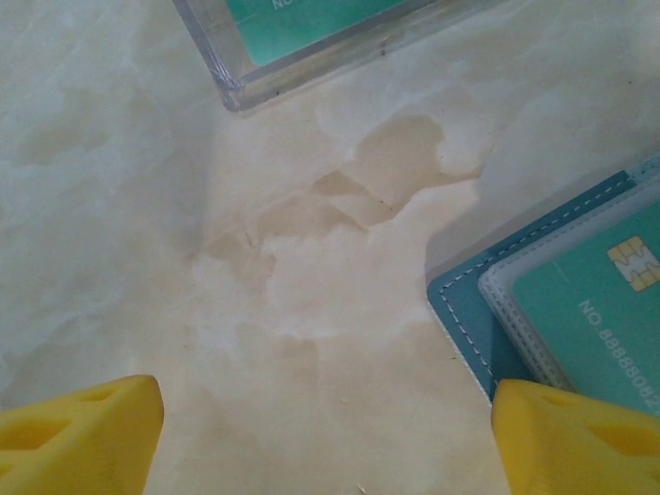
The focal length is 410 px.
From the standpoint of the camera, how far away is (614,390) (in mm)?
87

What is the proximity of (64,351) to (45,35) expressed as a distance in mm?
116

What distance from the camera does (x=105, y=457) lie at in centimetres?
7.3

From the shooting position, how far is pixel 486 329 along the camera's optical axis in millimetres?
97

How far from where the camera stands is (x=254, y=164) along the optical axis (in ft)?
0.403

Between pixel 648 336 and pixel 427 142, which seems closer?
pixel 648 336

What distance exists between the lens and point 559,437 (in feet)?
0.227

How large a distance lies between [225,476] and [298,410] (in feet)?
0.083

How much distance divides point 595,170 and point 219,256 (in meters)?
0.106

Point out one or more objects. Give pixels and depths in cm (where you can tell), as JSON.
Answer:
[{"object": "card holder", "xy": [464, 315], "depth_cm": 9.9}, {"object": "clear-rimmed teal card", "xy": [310, 36]}]

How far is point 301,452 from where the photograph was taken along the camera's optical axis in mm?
102

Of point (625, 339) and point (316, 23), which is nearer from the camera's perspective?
point (625, 339)

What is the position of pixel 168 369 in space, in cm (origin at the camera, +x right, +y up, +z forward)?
(-4.3, -3.3, 11.2)

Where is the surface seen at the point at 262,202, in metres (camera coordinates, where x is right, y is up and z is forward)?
(-0.018, 0.014, 0.120)

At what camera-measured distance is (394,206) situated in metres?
0.113

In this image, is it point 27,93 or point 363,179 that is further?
point 27,93

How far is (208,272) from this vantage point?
11.7cm

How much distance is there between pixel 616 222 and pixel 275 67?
0.327 ft
